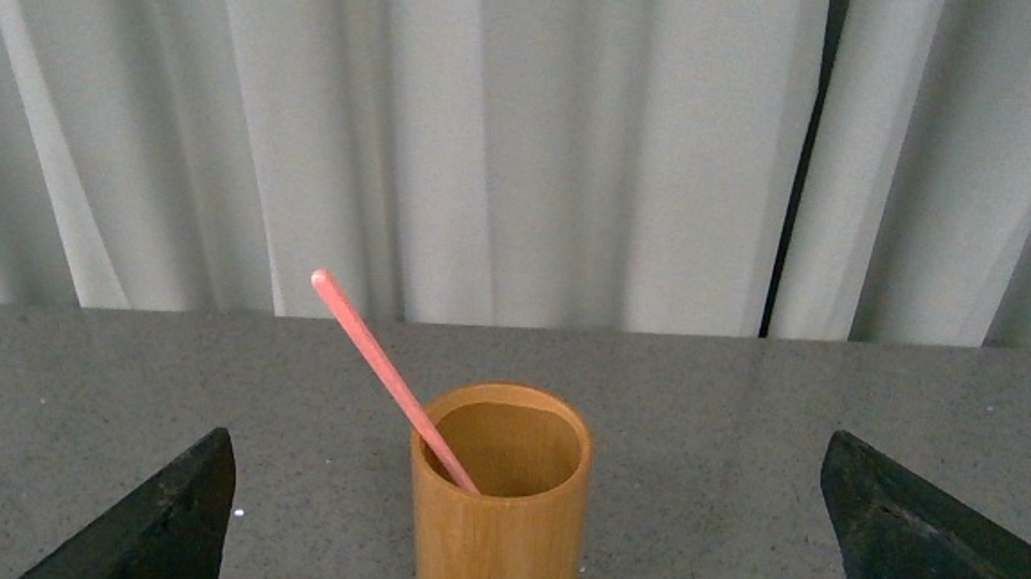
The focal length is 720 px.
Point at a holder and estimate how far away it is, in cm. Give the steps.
Position in the image: (501, 533)
Edge pixels: (414, 536), (582, 536)
Span in pixels = 582 - 414 = 168 px
Actual span ≈ 7.6 cm
Depth = focal length * actual span / span in pixels = 720 * 7.6 / 168 = 32.6 cm
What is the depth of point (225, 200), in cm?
66.8
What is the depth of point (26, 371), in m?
0.60
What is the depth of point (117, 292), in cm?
67.8
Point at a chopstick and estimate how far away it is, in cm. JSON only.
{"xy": [391, 380], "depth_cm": 30.8}
